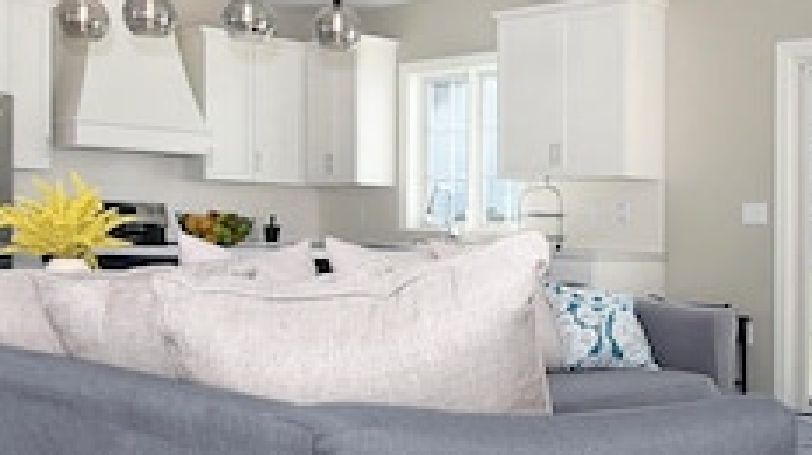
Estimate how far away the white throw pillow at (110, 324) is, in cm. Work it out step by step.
Opposite edges: (41, 275), (184, 374)
Physical span ≈ 27.1 cm
Span in the image = √((184 − 41)² + (374 − 275)²) = 174 px
Focal length ≈ 1220 px
Distance = focal length × physical span ÷ span in the image = 1220 × 27.1 ÷ 174 = 190.0 cm
